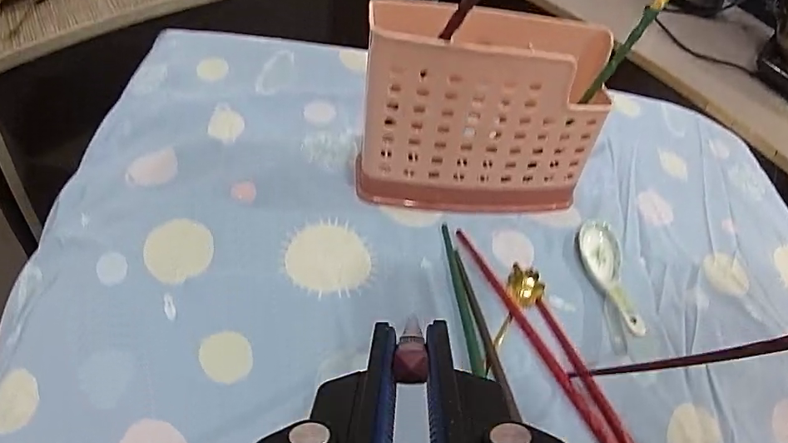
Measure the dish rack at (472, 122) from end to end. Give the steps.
Actual span ≈ 15.9 cm
Edge pixels: (477, 211), (494, 9)
Apparent span = √((494 − 477)² + (211 − 9)²) = 203 px
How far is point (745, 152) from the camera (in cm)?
52.9
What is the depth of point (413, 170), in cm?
38.6
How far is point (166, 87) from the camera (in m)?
0.45
